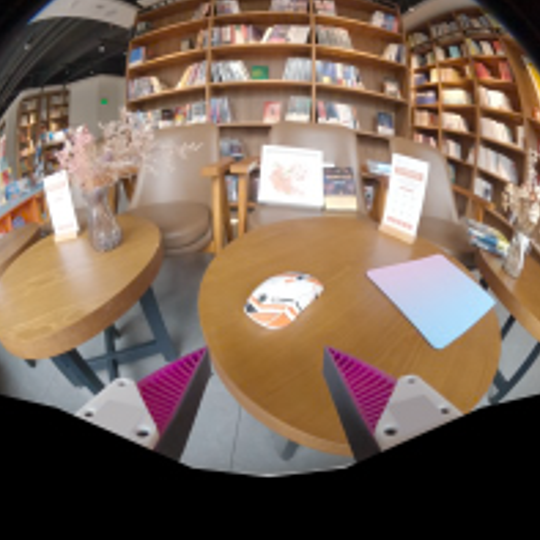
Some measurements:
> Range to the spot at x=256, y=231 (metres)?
In camera coordinates, the spot at x=256, y=231 has a depth of 0.565 metres.
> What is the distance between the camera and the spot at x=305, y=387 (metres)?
The camera is separated from the spot at x=305, y=387 by 0.238 metres.
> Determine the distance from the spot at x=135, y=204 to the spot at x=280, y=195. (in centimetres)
Measured point to point, the spot at x=135, y=204 and the spot at x=280, y=195 are 76.5 centimetres apart.
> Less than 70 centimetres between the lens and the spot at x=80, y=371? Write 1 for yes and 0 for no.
1
